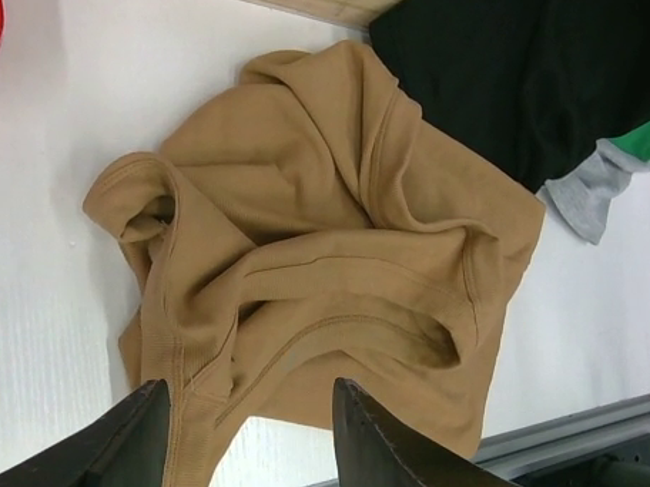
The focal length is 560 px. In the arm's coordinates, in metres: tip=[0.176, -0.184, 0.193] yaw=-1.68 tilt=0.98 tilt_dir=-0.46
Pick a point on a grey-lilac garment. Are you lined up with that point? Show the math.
Grey-lilac garment: pixel (585, 192)
Spot straight below the gripper: (102, 364)
Offset right in the image ≈ 0.388 m
Offset up in the image ≈ 0.134 m
Image right, in the arm's axes = (cos(yaw), sin(yaw)) = (cos(-1.68), sin(-1.68)) = (-0.109, -0.994)
Image up, in the arm's axes = (-sin(yaw), cos(yaw)) = (0.994, -0.109)
Move = offset right · image right + offset up · image up = 0.388 · (-0.109, -0.994) + 0.134 · (0.994, -0.109) = (0.091, -0.400) m
Goal = tip + move = (0.176, -0.184) + (0.091, -0.400) = (0.267, -0.584) m
Length of the move = √(0.091² + (-0.400)²) = 0.410 m
Lined up (within 0.02 m)? 0.410 ≥ 0.02, so no
